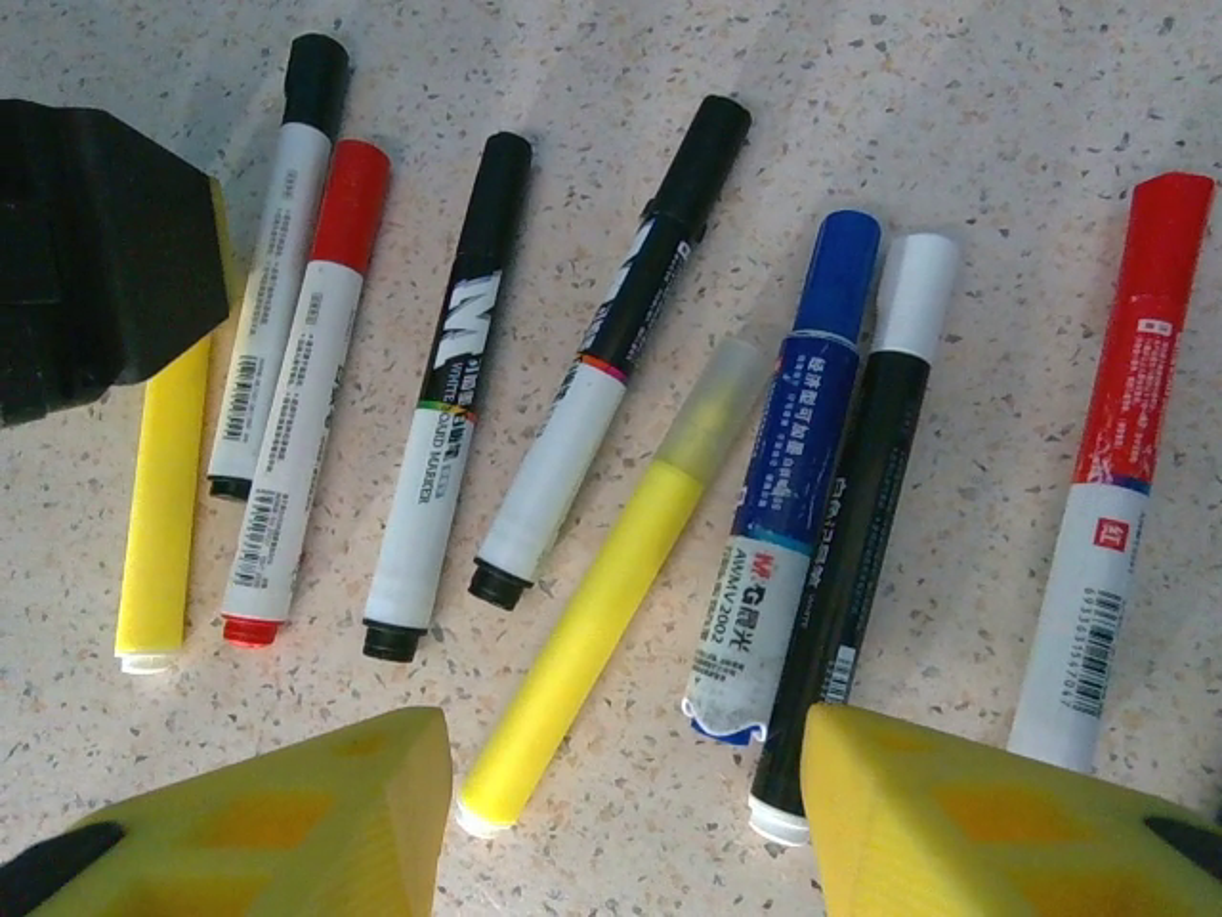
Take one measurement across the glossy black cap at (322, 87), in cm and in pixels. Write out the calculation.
Actual size ≈ 1.7 cm
Edges: (286, 79), (344, 92)
Size in pixels = √((344 − 286)² + (92 − 79)²) = 59 px
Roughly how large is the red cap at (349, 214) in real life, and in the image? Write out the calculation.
Actual size ≈ 3.7 cm
Edges: (338, 262), (367, 143)
Size in pixels = √((367 − 338)² + (262 − 143)²) = 122 px
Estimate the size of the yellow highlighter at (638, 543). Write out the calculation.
Actual size ≈ 14.4 cm
Edges: (471, 833), (762, 330)
Size in pixels = √((762 − 471)² + (833 − 330)²) = 581 px
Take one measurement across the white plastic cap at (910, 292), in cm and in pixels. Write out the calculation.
Actual size ≈ 1.6 cm
Edges: (881, 286), (948, 302)
Size in pixels = √((948 − 881)² + (302 − 286)²) = 69 px
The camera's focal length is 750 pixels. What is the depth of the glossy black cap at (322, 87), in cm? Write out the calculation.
Depth = focal length × actual size ÷ size in pixels = 750 × 1.7 ÷ 59 = 21.6 cm
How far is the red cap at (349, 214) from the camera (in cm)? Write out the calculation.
Depth = focal length × actual size ÷ size in pixels = 750 × 3.7 ÷ 122 = 22.7 cm
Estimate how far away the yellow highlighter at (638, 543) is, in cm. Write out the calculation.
Depth = focal length × actual size ÷ size in pixels = 750 × 14.4 ÷ 581 = 18.6 cm
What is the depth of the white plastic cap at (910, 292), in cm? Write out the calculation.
Depth = focal length × actual size ÷ size in pixels = 750 × 1.6 ÷ 69 = 17.4 cm
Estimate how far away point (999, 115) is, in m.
0.20
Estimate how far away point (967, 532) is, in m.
0.18
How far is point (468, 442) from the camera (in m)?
0.20
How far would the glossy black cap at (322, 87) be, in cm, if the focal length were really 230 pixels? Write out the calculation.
Depth = focal length × actual size ÷ size in pixels = 230 × 1.7 ÷ 59 = 6.6 cm
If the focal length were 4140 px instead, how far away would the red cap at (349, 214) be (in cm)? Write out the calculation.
Depth = focal length × actual size ÷ size in pixels = 4140 × 3.7 ÷ 122 = 125.6 cm
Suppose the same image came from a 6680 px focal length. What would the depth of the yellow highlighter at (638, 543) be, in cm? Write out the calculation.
Depth = focal length × actual size ÷ size in pixels = 6680 × 14.4 ÷ 581 = 165.6 cm
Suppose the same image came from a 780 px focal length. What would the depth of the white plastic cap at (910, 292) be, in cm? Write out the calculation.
Depth = focal length × actual size ÷ size in pixels = 780 × 1.6 ÷ 69 = 18.1 cm
